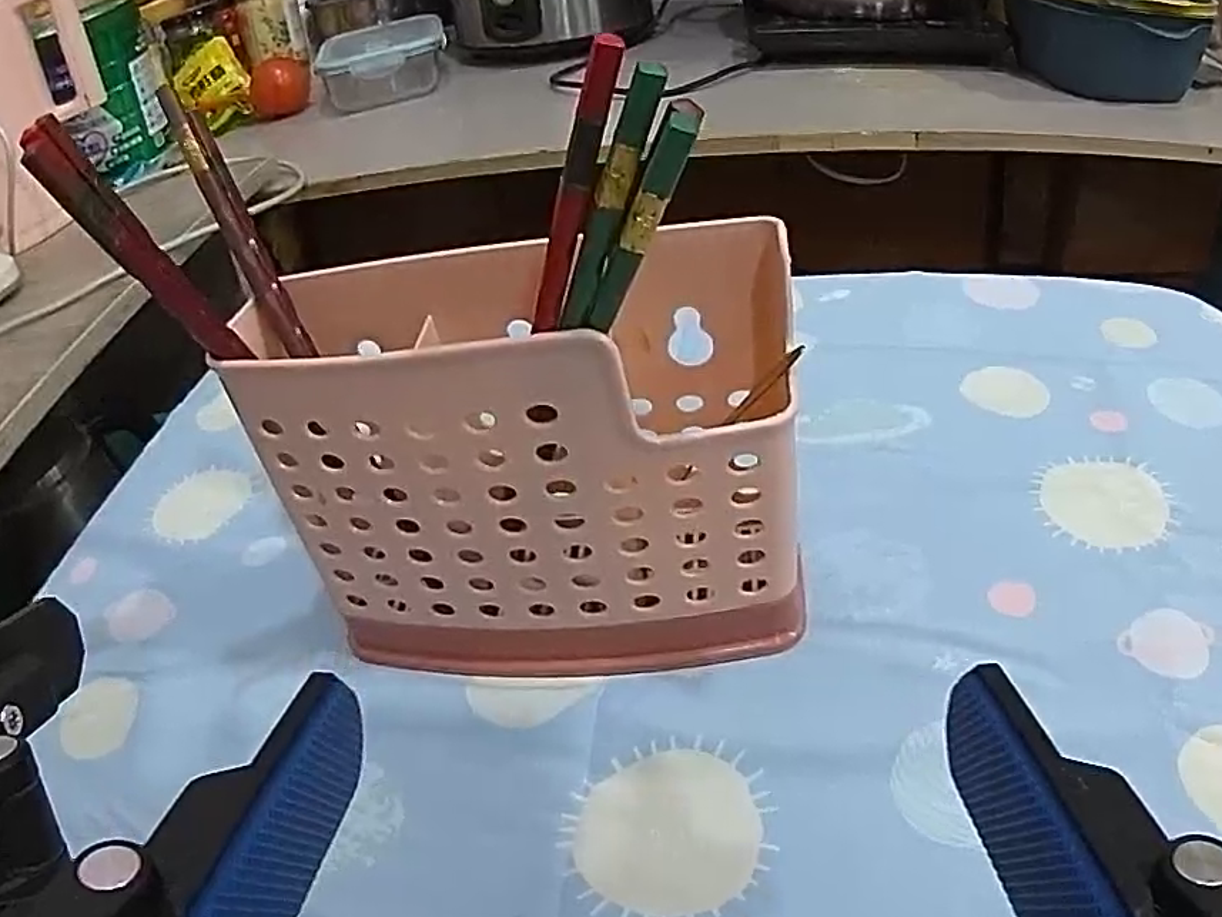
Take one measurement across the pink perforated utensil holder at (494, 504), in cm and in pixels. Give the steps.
True size ≈ 15.9 cm
Opposite edges: (494, 245), (542, 674)
Size in the image = √((542 - 494)² + (674 - 245)²) = 432 px
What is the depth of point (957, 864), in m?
0.243
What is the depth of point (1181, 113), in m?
0.712
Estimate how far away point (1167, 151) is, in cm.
64.7
